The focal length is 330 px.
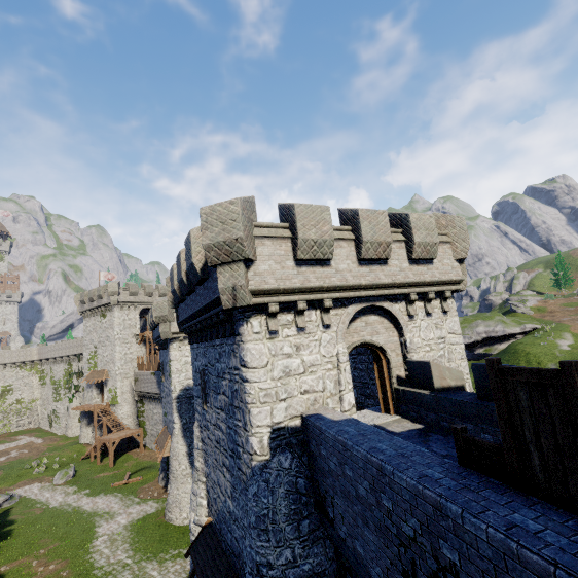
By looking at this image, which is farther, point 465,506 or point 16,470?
point 16,470

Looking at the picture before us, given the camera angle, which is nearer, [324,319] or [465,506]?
[465,506]

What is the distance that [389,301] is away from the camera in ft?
41.7

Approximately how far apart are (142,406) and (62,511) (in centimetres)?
1750

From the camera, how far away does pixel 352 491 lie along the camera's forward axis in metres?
7.10

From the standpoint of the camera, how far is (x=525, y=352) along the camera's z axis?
42.7 meters

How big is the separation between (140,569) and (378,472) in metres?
22.9

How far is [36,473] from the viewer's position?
40.7 m

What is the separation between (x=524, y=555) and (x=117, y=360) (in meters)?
52.1

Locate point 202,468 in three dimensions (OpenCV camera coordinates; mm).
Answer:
(-4253, 8813, 16443)

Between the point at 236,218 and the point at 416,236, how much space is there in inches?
281

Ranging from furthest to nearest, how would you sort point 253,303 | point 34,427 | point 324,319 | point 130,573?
point 34,427 → point 130,573 → point 324,319 → point 253,303

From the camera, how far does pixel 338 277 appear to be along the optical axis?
1130 centimetres

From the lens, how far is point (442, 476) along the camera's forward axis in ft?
16.4

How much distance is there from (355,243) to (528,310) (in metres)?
63.6

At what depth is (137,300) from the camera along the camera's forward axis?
50849 millimetres

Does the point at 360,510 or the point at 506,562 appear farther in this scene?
the point at 360,510

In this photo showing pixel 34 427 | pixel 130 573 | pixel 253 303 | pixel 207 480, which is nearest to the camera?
pixel 253 303

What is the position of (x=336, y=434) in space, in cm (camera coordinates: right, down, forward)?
(112, 340, 775)

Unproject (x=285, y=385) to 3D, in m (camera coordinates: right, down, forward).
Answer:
(-0.10, 2.98, 10.28)

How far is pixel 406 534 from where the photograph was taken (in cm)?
526

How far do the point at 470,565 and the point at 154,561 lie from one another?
24.6 meters

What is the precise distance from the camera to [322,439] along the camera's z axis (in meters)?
8.61
